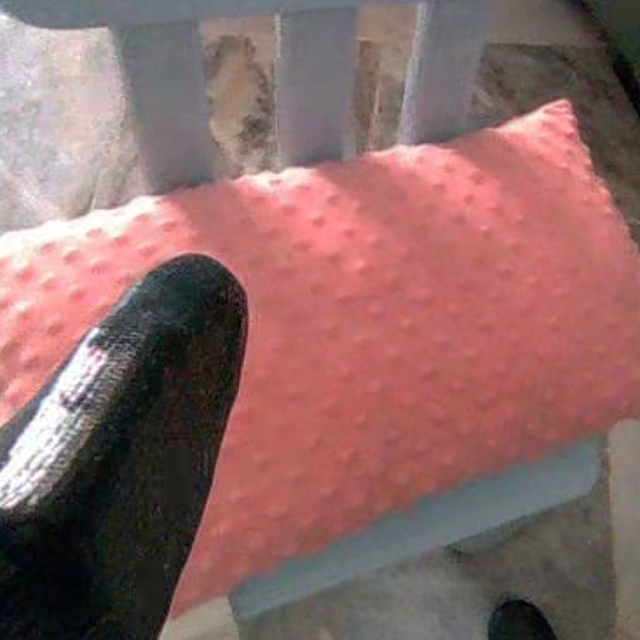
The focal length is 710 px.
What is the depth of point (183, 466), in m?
0.08
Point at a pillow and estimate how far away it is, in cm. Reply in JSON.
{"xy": [456, 321], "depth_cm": 39.9}
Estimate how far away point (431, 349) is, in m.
0.39
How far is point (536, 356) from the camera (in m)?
0.41
